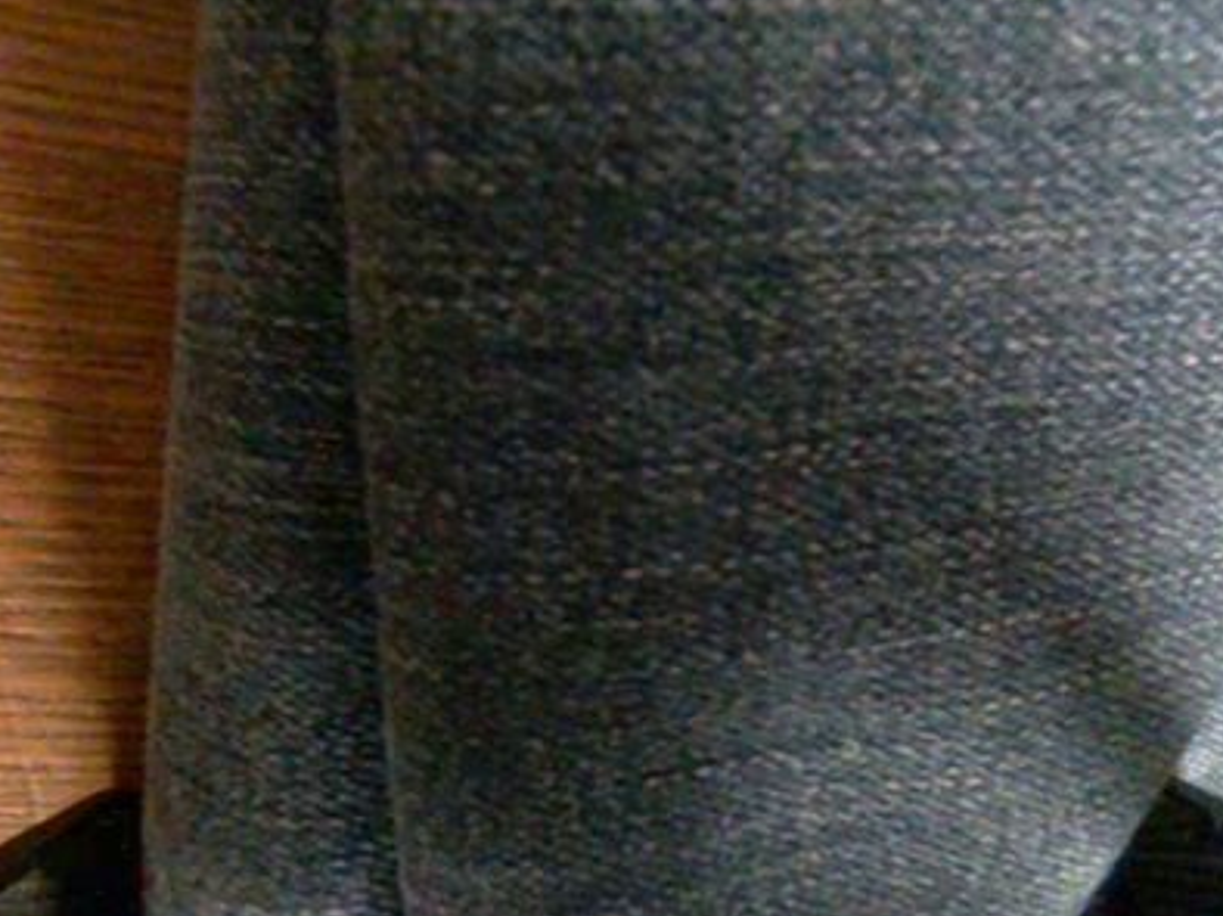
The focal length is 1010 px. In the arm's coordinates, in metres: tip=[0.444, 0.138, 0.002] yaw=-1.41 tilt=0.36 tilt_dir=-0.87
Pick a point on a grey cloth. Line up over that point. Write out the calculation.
Grey cloth: at (970, 299)
Where the gripper would land: (635, 841)
Gap right in the picture ≈ 0.021 m
Gap up in the picture ≈ 0.051 m
Picture right, in the arm's axes = (cos(yaw), sin(yaw)) = (cos(-1.41), sin(-1.41)) = (0.160, -0.987)
Picture up, in the arm's axes = (-sin(yaw), cos(yaw)) = (0.987, 0.160)
Move = gap right · picture right + gap up · picture up = 0.021 · (0.160, -0.987) + 0.051 · (0.987, 0.160) = (0.054, -0.013) m
New position = tip + move = (0.444, 0.138) + (0.054, -0.013) = (0.498, 0.125) m
Length of the move = √(0.054² + (-0.013)²) = 0.056 m
Lined up before moving (within 0.02 m)? 0.056 ≥ 0.02, so no
